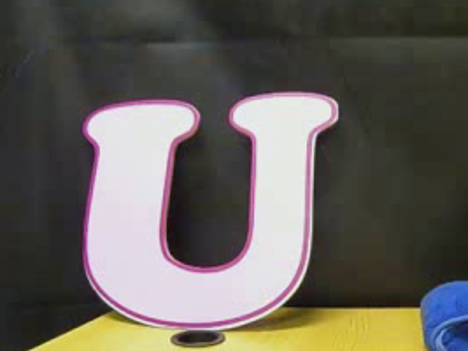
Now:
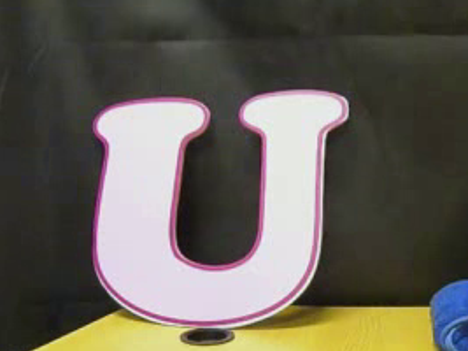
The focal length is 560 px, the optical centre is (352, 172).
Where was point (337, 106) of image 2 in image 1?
[327, 108]
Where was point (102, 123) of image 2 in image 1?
[92, 125]
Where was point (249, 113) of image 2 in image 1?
[239, 115]
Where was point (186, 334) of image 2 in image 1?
[177, 336]
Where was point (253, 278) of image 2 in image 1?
[243, 279]
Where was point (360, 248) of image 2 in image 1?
[350, 249]
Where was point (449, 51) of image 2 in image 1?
[439, 53]
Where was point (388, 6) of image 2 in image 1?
[377, 8]
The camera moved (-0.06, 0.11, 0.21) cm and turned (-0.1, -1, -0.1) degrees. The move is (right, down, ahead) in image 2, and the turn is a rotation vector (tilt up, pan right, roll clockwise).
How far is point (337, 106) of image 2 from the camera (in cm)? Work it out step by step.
Match in image 1: (327, 108)
Lens distortion: too large to triangulate
Depth by eye ≈ 63.7 cm
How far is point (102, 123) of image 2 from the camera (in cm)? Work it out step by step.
Match in image 1: (92, 125)
Lens distortion: too large to triangulate
Depth by eye ≈ 61.6 cm
